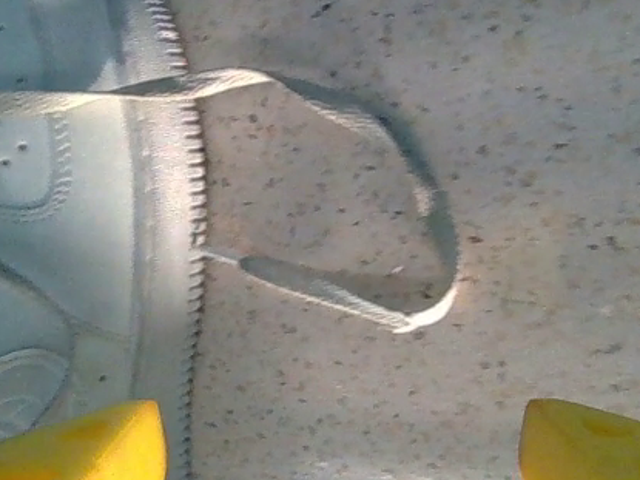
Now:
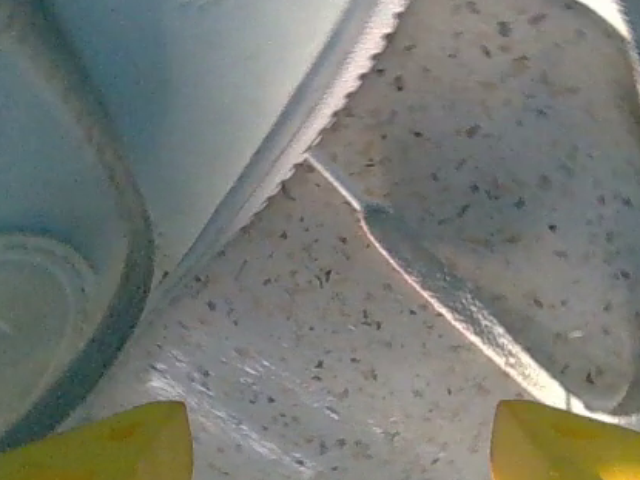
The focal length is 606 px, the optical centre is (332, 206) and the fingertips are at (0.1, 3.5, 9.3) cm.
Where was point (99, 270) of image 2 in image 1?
[64, 356]
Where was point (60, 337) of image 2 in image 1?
[64, 397]
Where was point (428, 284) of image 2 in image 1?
[295, 287]
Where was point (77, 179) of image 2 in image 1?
[34, 318]
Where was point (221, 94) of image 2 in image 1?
[87, 249]
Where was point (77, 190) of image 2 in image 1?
[36, 323]
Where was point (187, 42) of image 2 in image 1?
[53, 234]
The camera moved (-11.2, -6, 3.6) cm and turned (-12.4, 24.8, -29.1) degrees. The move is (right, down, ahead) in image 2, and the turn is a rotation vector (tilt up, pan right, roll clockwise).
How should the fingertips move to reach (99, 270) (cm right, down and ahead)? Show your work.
In image 1: (64, 356)
Lens distortion: small
With the camera's turn undone = (64, 356) rotated by (12.4, -24.8, 29.1) degrees = (-367, -33)
Shift in x = -367 − 99 = -466 px
Pixels from centre = -367 − 332 = -699 px
Depth = (focal length × move right − pixels from centre × move ahead) / shift = (606 × (-11.2) − (-699) × 3.6) / (-466) = (-6787.2 − (-2516.4)) / (-466) = -4270.8 / (-466) = 9.2 cm
Right of the camera = (x − centre x) × depth / focal length = (99 − 332) × 9.2 / 606 = -3.5 cm
Down from the camera = (y − centre y) × depth / focal length = (270 − 206) × 9.2 / 606 = 1.0 cm
Offset = (right, down, depth) − fingertips = (-3.5, 1.0, 9.2) − (0.1, 3.5, 9.3) = (-3.6, -2.5, -0.1) cm
Would the fingertips close on that exact spot? no
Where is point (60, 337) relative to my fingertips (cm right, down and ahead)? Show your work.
In image 1: (64, 397)
Lens distortion: small
With the camera's turn undone = (64, 397) rotated by (12.4, -24.8, 29.1) degrees = (-390, 18)
Shift in x = -390 − 60 = -450 px
Pixels from centre = -390 − 332 = -722 px
Depth = (focal length × move right − pixels from centre × move ahead) / shift = (606 × (-11.2) − (-722) × 3.6) / (-450) = (-6787.2 − (-2599.2)) / (-450) = -4188 / (-450) = 9.3 cm
Right of the camera = (x − centre x) × depth / focal length = (60 − 332) × 9.3 / 606 = -4.2 cm
Down from the camera = (y − centre y) × depth / focal length = (337 − 206) × 9.3 / 606 = 2.0 cm
Offset = (right, down, depth) − fingertips = (-4.2, 2.0, 9.3) − (0.1, 3.5, 9.3) = (-4.3, -1.5, 0.0) cm
Would the fingertips close on that exact spot? maybe
